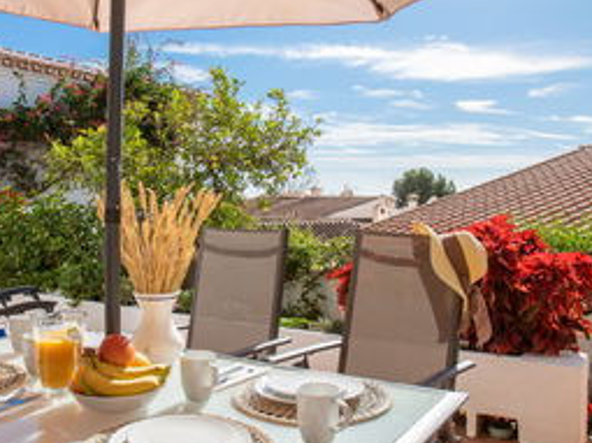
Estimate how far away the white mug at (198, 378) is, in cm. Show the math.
Endpoints: (198, 349), (198, 405)
Actual span ≈ 13.6 cm
Span in the image = 405 − 349 = 56 px
Focal length ≈ 620 px
Distance from the camera = focal length × actual span / span in the image = 620 × 13.6 / 56 = 150.6 cm
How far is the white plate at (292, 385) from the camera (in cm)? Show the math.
Endpoints: (253, 385), (363, 392)
Actual span ≈ 28.9 cm
Span in the image = √((363 − 253)² + (392 − 385)²) = 110 px
Distance from the camera = focal length × actual span / span in the image = 620 × 28.9 / 110 = 162.9 cm
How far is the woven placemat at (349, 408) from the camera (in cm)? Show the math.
Endpoints: (237, 408), (391, 403)
Actual span ≈ 37.9 cm
Span in the image = √((391 − 237)² + (408 − 403)²) = 154 px
Distance from the camera = focal length × actual span / span in the image = 620 × 37.9 / 154 = 152.6 cm
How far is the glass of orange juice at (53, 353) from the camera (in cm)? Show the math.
Endpoints: (57, 317), (57, 391)
Actual span ≈ 18.6 cm
Span in the image = 391 − 317 = 74 px
Distance from the camera = focal length × actual span / span in the image = 620 × 18.6 / 74 = 155.8 cm
